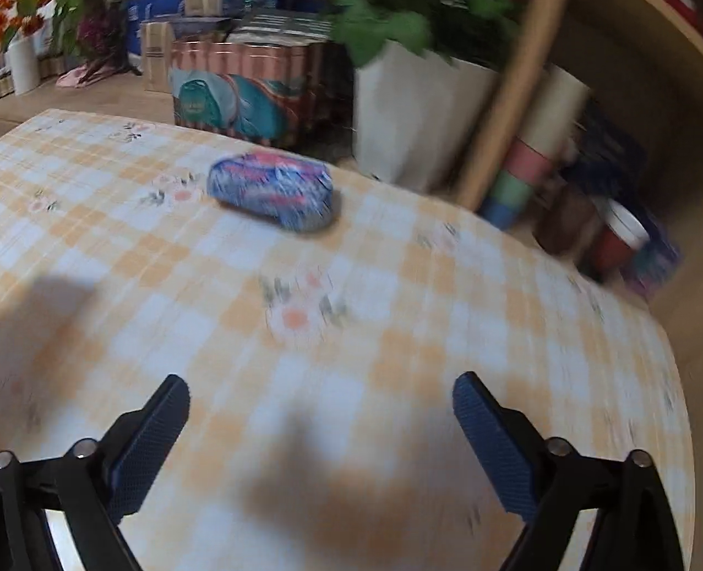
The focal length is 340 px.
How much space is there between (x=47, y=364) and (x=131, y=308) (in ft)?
0.250

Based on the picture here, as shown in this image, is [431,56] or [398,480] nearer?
[398,480]

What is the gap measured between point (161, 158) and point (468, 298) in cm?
35.6

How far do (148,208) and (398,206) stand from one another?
251 mm

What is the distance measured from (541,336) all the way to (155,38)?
79.7 cm

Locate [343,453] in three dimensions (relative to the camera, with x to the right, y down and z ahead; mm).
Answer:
(-3, 94, 175)

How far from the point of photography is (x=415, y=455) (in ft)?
0.600

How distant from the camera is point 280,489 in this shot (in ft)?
0.501

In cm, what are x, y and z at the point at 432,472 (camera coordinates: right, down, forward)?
(5.1, 11.1, 17.7)

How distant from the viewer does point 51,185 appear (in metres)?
0.258

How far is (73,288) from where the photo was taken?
193 millimetres

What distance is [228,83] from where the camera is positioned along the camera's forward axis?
34.9cm

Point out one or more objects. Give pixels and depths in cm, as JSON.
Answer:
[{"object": "crumpled blue wrapper", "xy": [273, 194], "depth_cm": 28.3}]

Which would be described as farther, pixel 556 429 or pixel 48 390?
pixel 556 429

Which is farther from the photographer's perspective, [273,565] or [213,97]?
[213,97]

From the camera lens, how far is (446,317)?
262 mm

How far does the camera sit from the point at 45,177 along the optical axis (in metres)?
0.264

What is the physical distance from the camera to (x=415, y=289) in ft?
0.902
